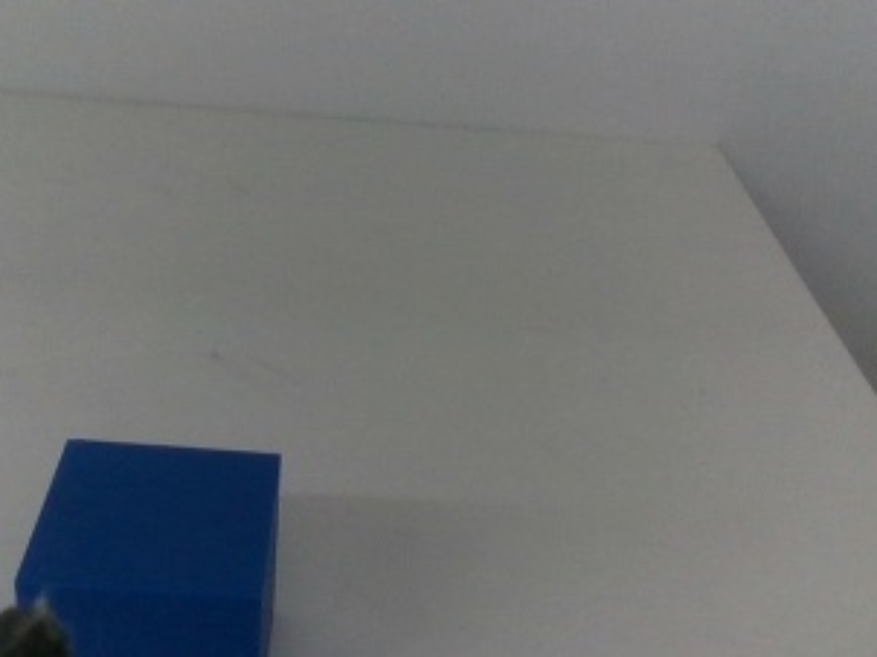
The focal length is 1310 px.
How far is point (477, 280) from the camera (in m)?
0.516
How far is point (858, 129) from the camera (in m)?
0.665
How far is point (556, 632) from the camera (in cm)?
34.3
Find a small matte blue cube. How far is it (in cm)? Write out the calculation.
Position in the image: (152, 553)
Edge pixels: (15, 592), (270, 610)
Size in the image = √((270 - 15)² + (610 - 592)²) = 256 px
Real size ≈ 5.2 cm
Distance = focal length × real size / size in the image = 1310 × 5.2 / 256 = 26.6 cm
